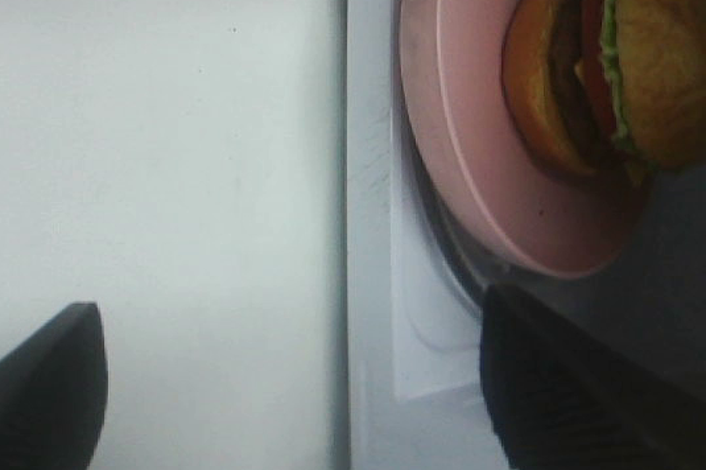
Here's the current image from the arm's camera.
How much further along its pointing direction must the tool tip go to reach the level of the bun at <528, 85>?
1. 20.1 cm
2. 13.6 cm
1.
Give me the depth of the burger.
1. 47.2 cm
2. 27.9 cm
2.
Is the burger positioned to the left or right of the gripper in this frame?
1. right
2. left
1.
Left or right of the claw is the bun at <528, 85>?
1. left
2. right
2.
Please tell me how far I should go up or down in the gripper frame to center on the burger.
2.0 cm up
